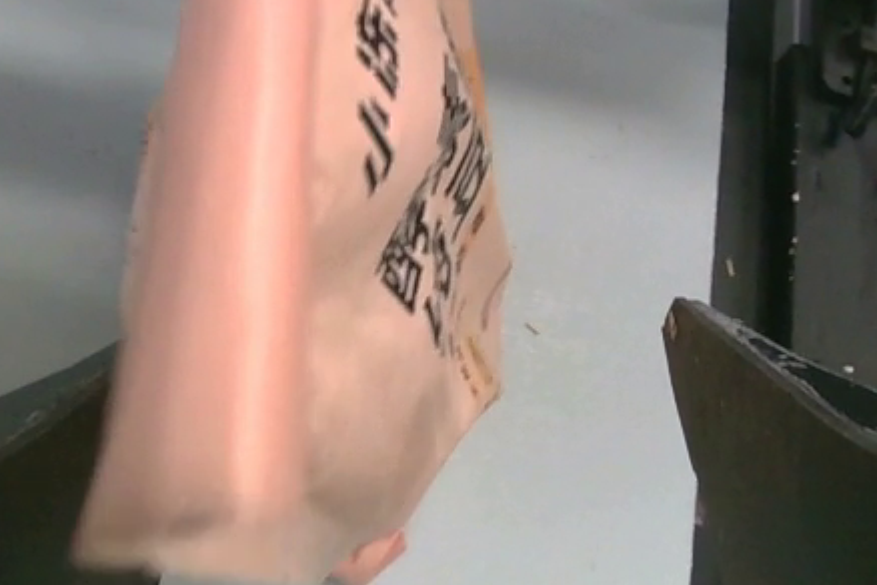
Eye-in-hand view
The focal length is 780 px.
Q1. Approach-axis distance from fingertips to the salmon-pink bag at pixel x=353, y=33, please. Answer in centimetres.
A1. 1cm

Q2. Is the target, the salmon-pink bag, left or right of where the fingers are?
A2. left

